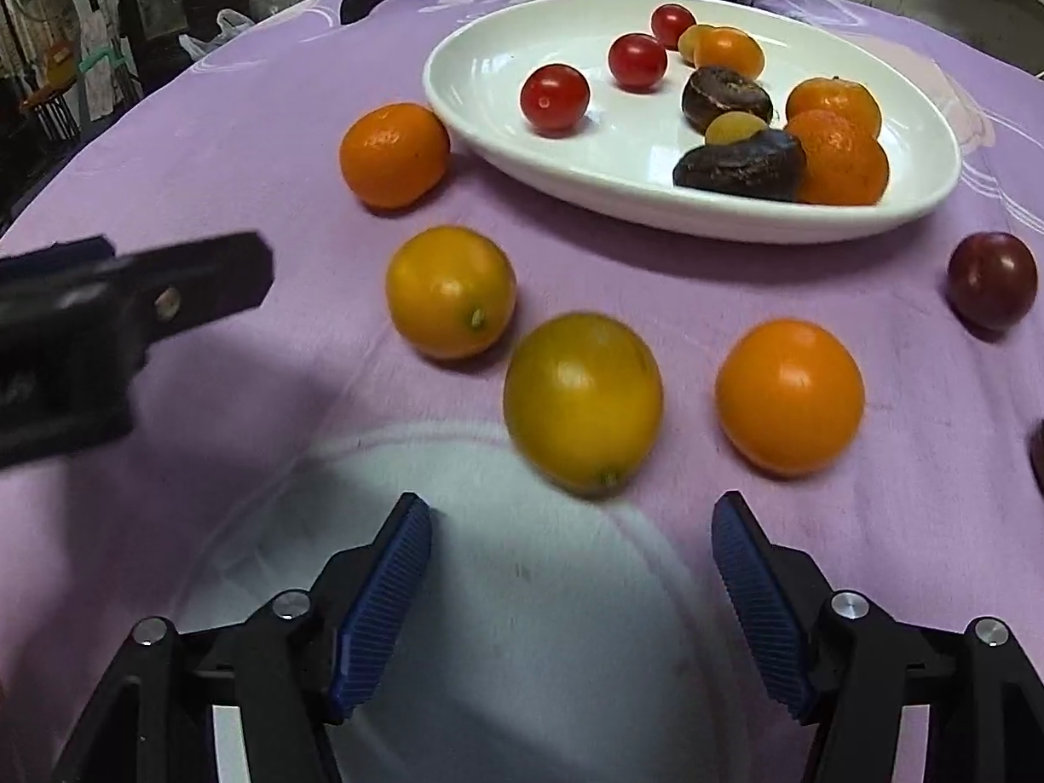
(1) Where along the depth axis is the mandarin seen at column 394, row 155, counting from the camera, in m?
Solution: around 0.176 metres
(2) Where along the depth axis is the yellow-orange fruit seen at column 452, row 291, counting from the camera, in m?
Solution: around 0.130 metres
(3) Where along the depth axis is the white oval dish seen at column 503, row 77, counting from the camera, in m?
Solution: around 0.245 metres
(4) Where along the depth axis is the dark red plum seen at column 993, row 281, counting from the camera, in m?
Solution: around 0.140 metres
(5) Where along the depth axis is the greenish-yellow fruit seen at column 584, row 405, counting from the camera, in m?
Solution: around 0.109 metres
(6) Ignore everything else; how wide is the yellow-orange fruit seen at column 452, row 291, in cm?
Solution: around 3.5 centimetres
